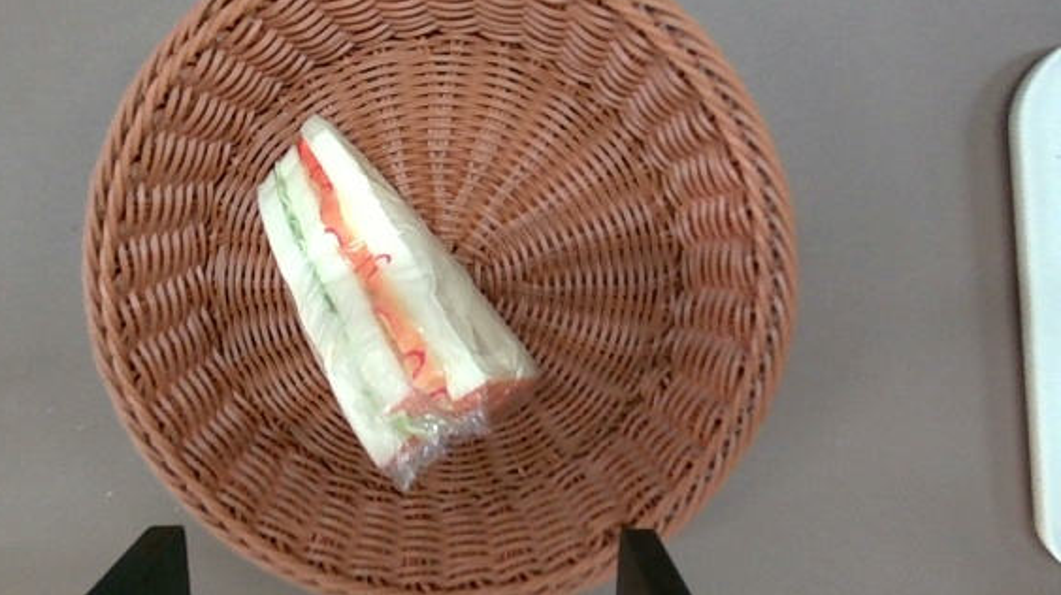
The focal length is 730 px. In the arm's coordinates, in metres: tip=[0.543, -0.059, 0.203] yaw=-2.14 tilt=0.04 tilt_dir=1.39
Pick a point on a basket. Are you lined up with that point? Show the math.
Basket: pixel (536, 96)
Going straight down, the gripper lands at: (432, 431)
Error right in the image ≈ 0.039 m
Error up in the image ≈ 0.113 m
Image right, in the arm's axes = (cos(yaw), sin(yaw)) = (cos(-2.14), sin(-2.14)) = (-0.539, -0.842)
Image up, in the arm's axes = (-sin(yaw), cos(yaw)) = (0.842, -0.539)
Move = error right × image right + error up × image up = 0.039 × (-0.539, -0.842) + 0.113 × (0.842, -0.539) = (0.074, -0.094) m
Goal = tip + move = (0.543, -0.059) + (0.074, -0.094) = (0.617, -0.153) m
Length of the move = √(0.074² + (-0.094)²) = 0.120 m
Lined up (within 0.02 m)? 0.120 ≥ 0.02, so no
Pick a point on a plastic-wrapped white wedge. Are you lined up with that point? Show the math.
Plastic-wrapped white wedge: pixel (423, 362)
Going straight down, the gripper lands at: (432, 431)
Error right in the image ≈ -0.003 m
Error up in the image ≈ 0.021 m
Image right, in the arm's axes = (cos(yaw), sin(yaw)) = (cos(-2.14), sin(-2.14)) = (-0.539, -0.842)
Image up, in the arm's axes = (-sin(yaw), cos(yaw)) = (0.842, -0.539)
Move = error right × image right + error up × image up = -0.003 × (-0.539, -0.842) + 0.021 × (0.842, -0.539) = (0.019, -0.009) m
Goal = tip + move = (0.543, -0.059) + (0.019, -0.009) = (0.562, -0.068) m
Length of the move = √(0.019² + (-0.009)²) = 0.021 m
Lined up (within 0.02 m)? 0.021 ≥ 0.02, so no
